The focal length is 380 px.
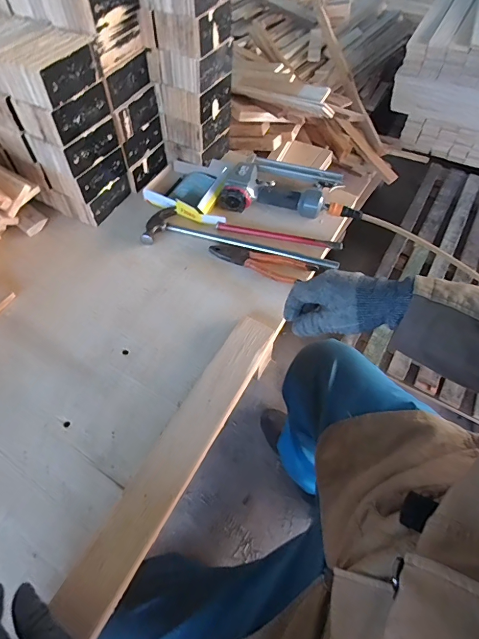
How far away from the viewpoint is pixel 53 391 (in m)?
0.555

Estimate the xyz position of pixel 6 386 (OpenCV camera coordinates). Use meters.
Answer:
(-0.344, 0.098, 0.556)

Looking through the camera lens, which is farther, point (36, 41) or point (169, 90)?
point (169, 90)

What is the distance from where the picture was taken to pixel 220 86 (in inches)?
27.81

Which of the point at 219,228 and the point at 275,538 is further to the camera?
the point at 275,538

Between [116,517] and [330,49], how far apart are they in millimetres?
1862

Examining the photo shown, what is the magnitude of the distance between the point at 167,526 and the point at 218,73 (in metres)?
1.008

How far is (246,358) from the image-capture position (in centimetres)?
57.6

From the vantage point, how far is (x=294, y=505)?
104.6 centimetres

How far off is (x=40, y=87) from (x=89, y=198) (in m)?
0.199

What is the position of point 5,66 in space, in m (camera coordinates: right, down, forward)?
(-0.337, -0.363, 0.503)

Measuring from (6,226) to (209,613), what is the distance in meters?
0.707

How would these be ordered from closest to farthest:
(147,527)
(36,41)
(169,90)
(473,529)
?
(473,529) < (147,527) < (36,41) < (169,90)

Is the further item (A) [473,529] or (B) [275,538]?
(B) [275,538]

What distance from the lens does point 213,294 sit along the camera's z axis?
64.6cm

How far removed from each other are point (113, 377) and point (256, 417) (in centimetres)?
64.7

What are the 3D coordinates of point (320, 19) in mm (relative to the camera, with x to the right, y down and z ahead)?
(362, -1349, 1618)

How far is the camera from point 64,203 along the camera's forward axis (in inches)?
28.15

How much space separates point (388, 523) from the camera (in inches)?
16.28

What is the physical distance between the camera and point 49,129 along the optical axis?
22.10 inches

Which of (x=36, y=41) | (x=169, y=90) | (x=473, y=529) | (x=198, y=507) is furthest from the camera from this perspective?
(x=198, y=507)

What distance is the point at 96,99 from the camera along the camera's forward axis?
59.0cm

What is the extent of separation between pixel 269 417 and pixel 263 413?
24 mm
